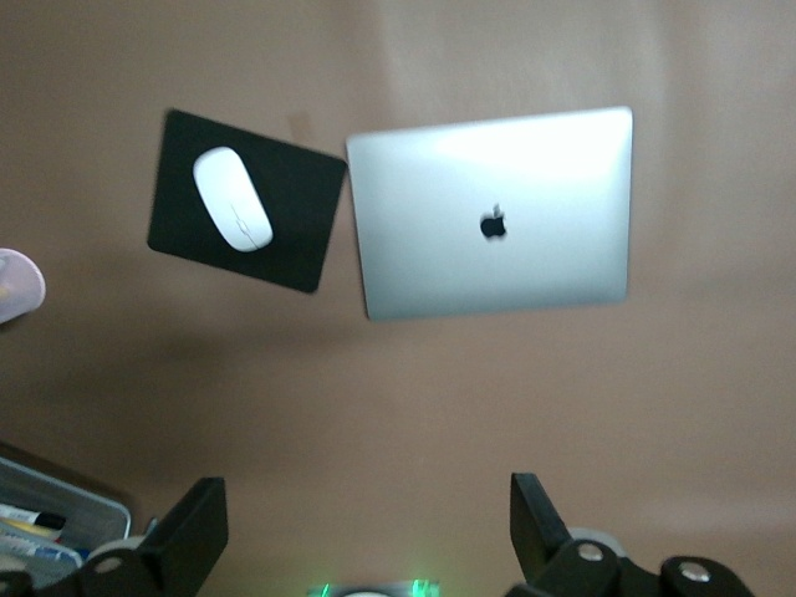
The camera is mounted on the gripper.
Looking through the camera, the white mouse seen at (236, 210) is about 52.7 centimetres away.
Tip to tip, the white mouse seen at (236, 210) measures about 11.6 centimetres.
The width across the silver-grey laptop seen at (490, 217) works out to 21.1 centimetres.
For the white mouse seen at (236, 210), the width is 5.6 centimetres.
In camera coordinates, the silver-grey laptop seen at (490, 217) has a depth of 53.4 centimetres.
